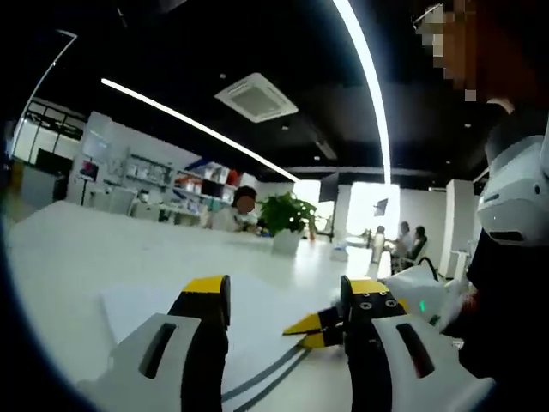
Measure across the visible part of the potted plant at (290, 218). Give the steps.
Physical span ≈ 25.5 cm
Endpoints: (281, 194), (299, 240)
Apparent span = sqrt((299 - 281)^2 + (240 - 194)^2) = 49 px
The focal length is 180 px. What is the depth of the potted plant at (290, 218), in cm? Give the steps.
Distance from the camera = focal length * physical span / apparent span = 180 * 25.5 / 49 = 93.7 cm
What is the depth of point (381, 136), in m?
2.819
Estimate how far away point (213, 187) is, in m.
3.809
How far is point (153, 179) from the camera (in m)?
4.106
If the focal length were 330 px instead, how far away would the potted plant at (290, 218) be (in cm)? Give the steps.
Distance from the camera = focal length * physical span / apparent span = 330 * 25.5 / 49 = 171.7 cm
